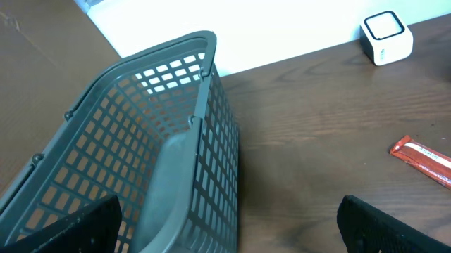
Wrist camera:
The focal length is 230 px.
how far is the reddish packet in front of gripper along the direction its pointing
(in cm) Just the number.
24.7
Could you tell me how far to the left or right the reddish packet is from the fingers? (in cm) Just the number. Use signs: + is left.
-34.3
